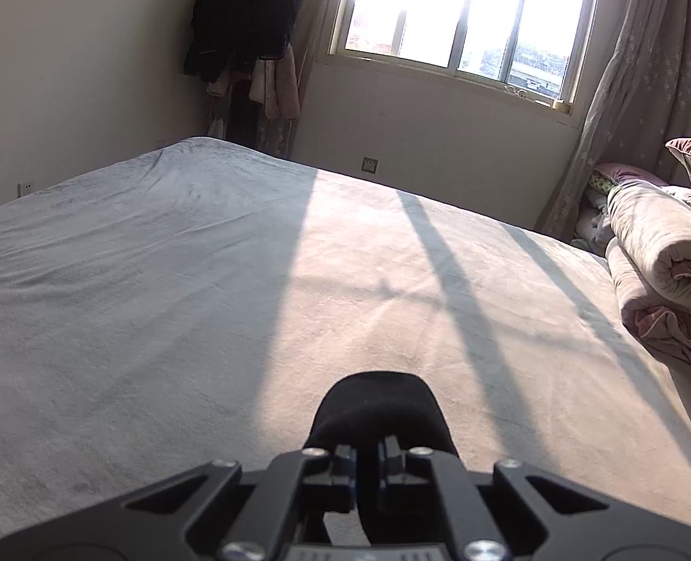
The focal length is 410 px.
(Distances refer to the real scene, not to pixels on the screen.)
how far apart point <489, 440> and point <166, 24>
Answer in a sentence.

The distance of point <489, 440> from point <166, 24> is about 226.1 centimeters.

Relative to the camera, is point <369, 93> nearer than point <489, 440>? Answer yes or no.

No

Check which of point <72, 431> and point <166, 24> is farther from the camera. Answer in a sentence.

Of point <72, 431> and point <166, 24>, the one farther from the camera is point <166, 24>.

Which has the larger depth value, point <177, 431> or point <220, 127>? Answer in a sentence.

Of the pair point <177, 431> and point <220, 127>, the one farther out is point <220, 127>.

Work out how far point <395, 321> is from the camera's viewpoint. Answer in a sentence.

Relative to the camera, point <395, 321> sits at a depth of 57.3 centimeters.

